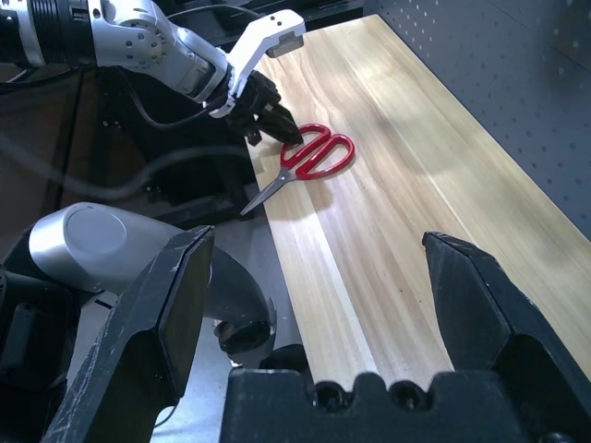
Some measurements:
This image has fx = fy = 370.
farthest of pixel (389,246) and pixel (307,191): Pixel (307,191)
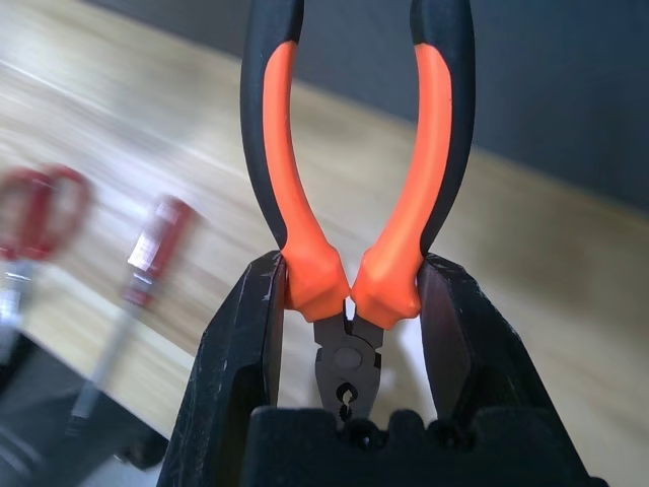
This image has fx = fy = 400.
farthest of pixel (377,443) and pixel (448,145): Pixel (448,145)
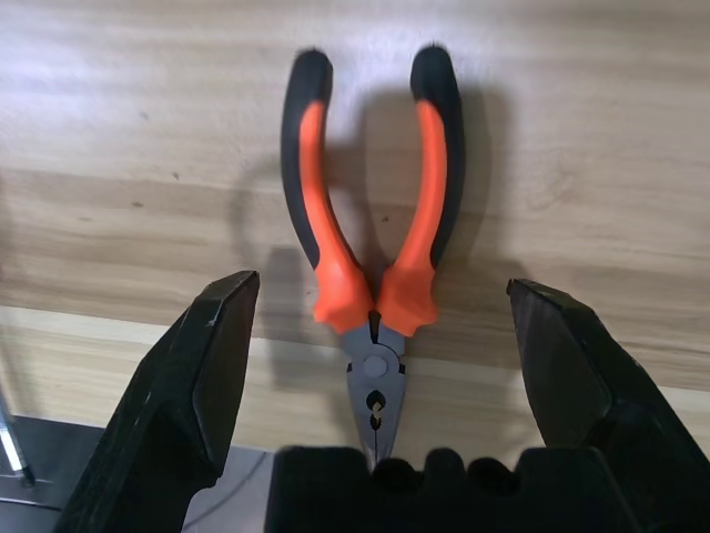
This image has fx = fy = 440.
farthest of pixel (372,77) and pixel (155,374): Pixel (372,77)
